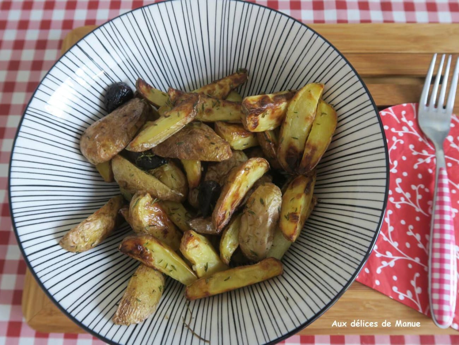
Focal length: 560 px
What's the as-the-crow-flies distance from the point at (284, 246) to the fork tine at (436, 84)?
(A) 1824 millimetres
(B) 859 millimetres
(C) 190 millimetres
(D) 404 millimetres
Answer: C
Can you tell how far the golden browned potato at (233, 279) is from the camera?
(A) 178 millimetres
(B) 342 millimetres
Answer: B
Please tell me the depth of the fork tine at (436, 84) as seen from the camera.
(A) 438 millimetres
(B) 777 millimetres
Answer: A
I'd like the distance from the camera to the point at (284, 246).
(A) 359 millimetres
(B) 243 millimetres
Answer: A
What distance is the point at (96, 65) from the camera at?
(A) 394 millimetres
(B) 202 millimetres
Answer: A
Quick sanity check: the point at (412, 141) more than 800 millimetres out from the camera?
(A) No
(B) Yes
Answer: A
